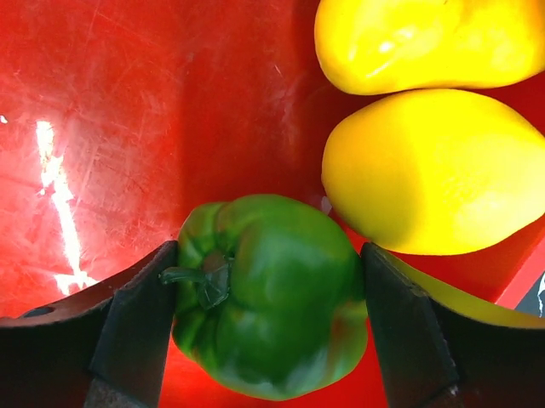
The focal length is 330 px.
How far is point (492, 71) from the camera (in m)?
0.12
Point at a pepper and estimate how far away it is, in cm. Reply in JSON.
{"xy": [267, 275], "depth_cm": 10.9}
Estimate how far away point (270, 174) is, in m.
0.17
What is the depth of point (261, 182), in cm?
16.8
